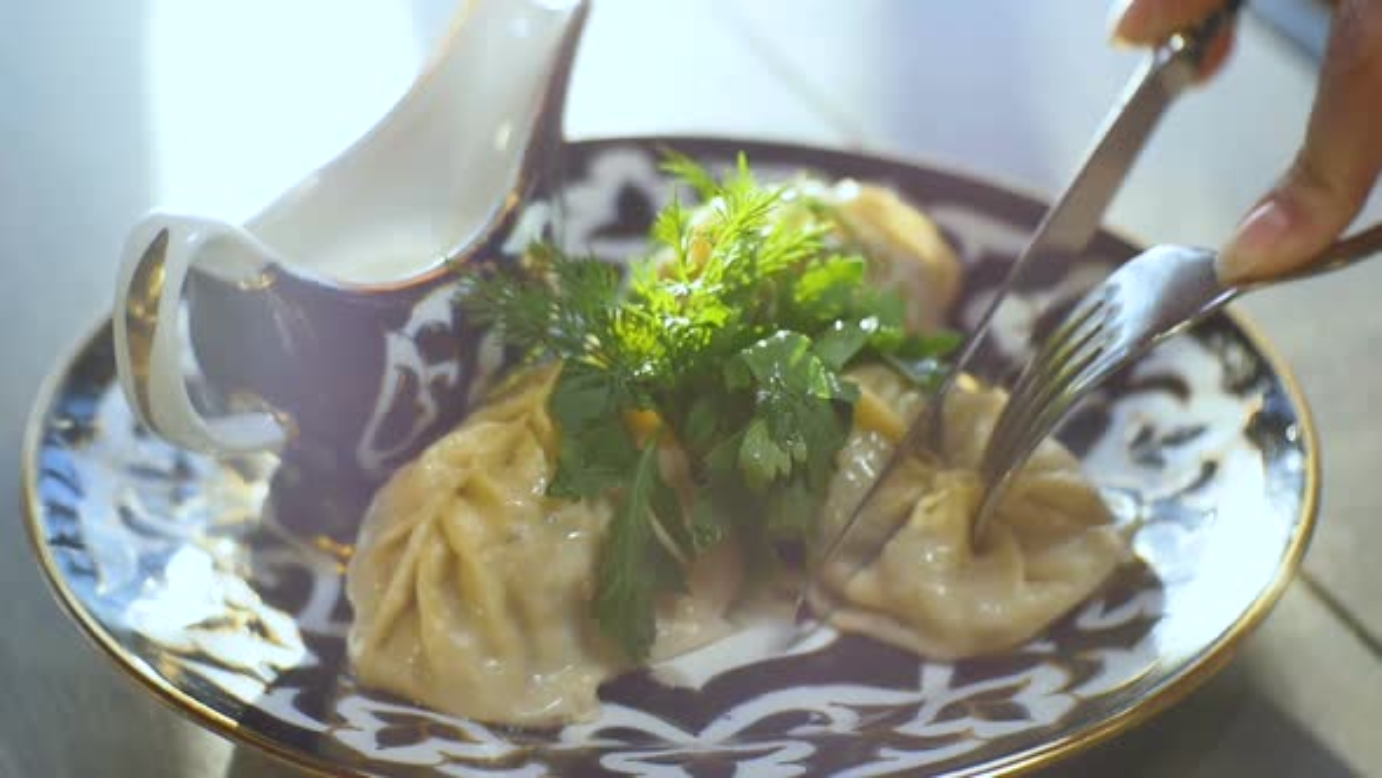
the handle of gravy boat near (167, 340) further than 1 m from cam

Nope.

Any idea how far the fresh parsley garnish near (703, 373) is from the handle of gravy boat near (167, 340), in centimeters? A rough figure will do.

11 cm.

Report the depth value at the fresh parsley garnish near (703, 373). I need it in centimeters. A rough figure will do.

51 cm.

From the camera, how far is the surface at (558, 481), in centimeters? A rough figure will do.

50 cm.

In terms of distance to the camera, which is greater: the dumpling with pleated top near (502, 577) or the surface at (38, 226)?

The surface at (38, 226).

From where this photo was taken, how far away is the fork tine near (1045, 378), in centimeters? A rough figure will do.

52 cm.

